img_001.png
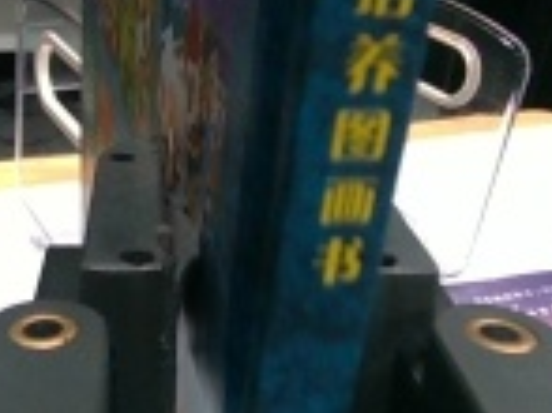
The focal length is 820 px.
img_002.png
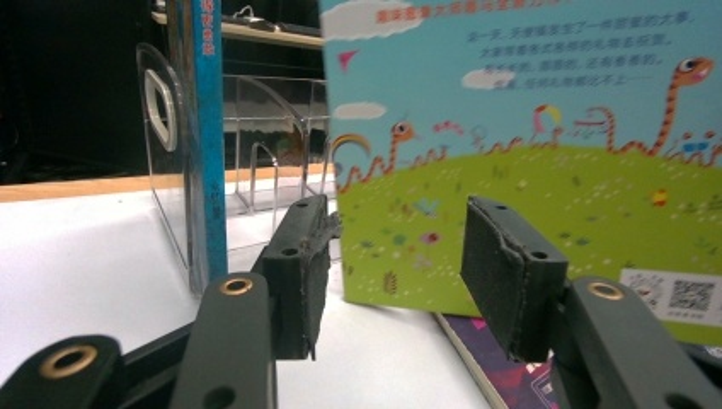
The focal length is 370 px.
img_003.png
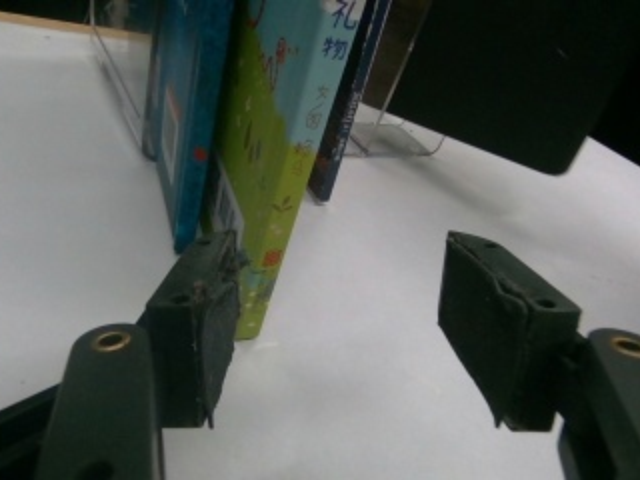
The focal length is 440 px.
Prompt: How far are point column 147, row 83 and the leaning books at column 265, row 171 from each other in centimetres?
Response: 11.8 centimetres

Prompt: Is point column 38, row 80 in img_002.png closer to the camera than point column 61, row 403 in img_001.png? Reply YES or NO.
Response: NO

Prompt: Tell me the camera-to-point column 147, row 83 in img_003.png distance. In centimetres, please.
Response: 20.5 centimetres

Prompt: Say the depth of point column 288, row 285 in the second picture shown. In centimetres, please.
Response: 7.3 centimetres

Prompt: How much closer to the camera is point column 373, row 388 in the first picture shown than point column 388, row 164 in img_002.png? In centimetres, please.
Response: 14.5 centimetres

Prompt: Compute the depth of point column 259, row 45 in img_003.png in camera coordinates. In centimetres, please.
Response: 12.4 centimetres

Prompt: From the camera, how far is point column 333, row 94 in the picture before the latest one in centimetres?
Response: 22.1 centimetres

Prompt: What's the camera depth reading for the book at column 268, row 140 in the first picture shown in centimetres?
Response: 6.1 centimetres

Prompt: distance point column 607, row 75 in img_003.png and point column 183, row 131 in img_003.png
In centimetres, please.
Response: 24.8 centimetres

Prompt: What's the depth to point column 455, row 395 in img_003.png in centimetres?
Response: 18.1 centimetres

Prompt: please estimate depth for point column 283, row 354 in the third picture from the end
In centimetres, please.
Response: 6.8 centimetres

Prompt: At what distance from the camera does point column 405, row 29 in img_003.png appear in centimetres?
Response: 27.5 centimetres

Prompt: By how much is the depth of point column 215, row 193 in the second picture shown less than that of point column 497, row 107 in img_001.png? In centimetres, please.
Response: 33.2 centimetres

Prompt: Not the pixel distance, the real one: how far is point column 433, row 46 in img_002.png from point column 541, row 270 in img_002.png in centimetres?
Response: 15.9 centimetres

